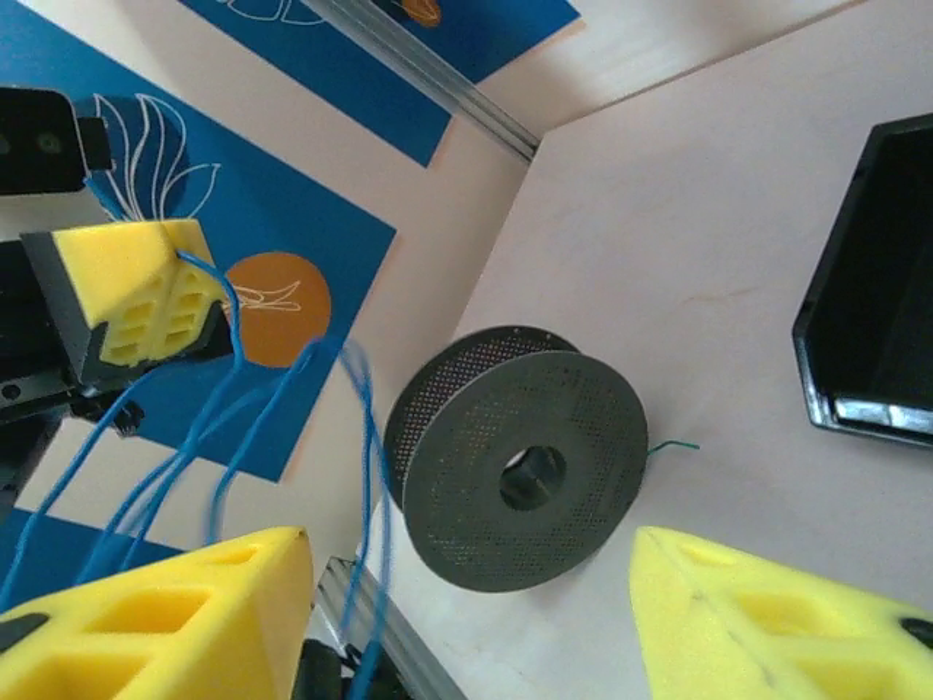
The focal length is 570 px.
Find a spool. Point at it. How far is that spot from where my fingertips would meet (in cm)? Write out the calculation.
Where the fingertips would meet: at (471, 554), depth ≈ 9.4 cm
Spool: at (516, 436), depth ≈ 40.3 cm
Ahead = object depth − fingertip depth = 40.3 − 9.4 = 30.9 cm
Right of the fingertips ≈ 3.6 cm
Down from the fingertips ≈ 2.7 cm
Straight-line distance = √(ahead² + right² + down²) = √(30.9² + 3.6² + 2.7²) = 31.2 cm
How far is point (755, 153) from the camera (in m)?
0.521
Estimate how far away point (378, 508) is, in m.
0.822
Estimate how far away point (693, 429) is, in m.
0.451
